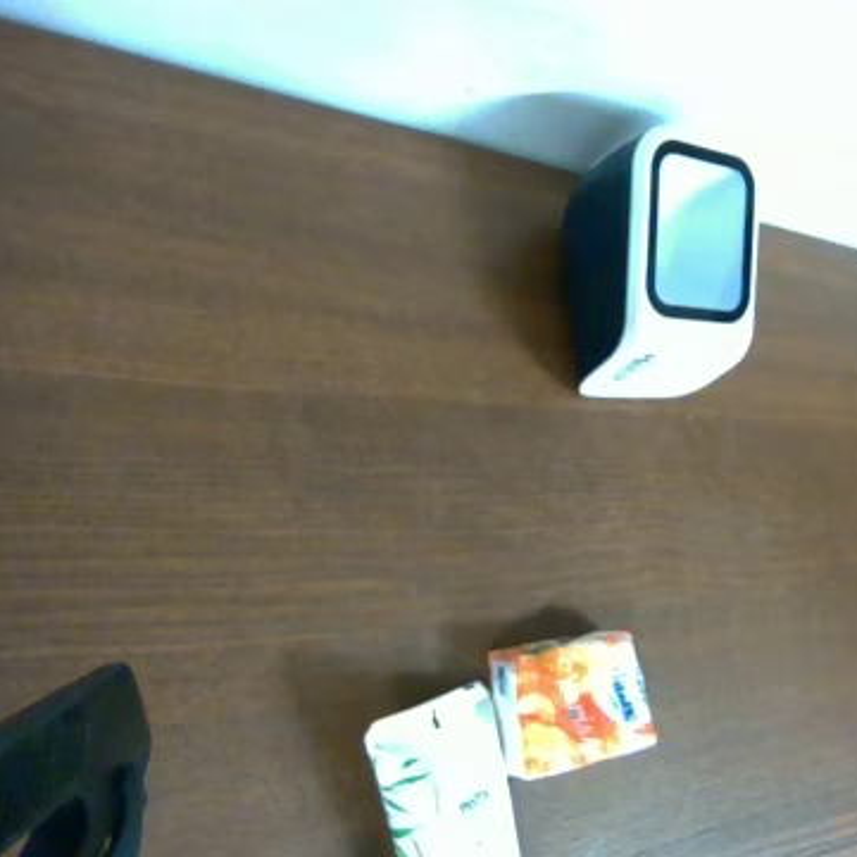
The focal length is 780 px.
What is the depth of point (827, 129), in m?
0.45
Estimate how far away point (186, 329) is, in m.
0.32
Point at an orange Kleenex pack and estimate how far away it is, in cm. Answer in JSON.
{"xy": [570, 689], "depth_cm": 34.4}
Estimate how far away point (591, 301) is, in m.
0.40
